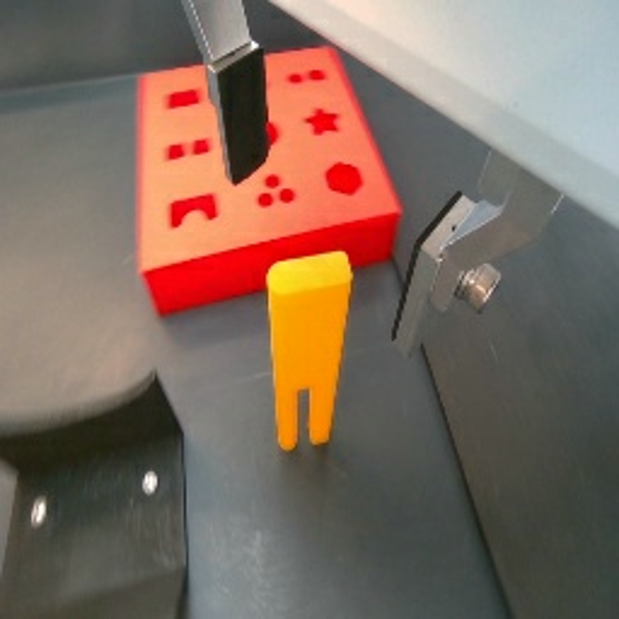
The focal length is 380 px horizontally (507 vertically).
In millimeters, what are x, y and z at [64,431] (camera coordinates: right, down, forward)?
(-157, 61, 247)

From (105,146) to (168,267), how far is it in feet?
0.75

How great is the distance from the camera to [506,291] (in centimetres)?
28.3

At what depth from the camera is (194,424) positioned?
30.1 cm

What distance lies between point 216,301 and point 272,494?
144 millimetres

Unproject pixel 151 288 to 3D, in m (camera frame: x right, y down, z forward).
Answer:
(-0.129, -0.013, 0.321)

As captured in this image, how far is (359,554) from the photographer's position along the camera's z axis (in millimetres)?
261

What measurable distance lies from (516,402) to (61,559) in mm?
320

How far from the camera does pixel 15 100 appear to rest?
0.49m

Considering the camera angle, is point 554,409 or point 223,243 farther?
point 223,243

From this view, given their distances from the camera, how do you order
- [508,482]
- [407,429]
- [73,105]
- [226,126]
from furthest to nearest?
[73,105]
[407,429]
[508,482]
[226,126]

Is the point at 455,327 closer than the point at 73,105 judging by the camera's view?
Yes

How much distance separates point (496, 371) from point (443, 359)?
0.04 metres

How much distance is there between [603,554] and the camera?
0.21 metres

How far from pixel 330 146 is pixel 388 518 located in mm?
261

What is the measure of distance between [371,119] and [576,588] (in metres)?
0.37

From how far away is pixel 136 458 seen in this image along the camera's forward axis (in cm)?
28.1

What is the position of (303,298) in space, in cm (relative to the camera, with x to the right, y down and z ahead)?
(0.1, -0.4, 17.7)

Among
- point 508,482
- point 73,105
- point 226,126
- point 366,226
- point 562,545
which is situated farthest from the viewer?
point 73,105

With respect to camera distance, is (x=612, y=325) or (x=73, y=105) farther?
(x=73, y=105)

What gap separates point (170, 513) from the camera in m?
0.26

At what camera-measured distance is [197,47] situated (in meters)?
0.52

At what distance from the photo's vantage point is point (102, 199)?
41.2 centimetres
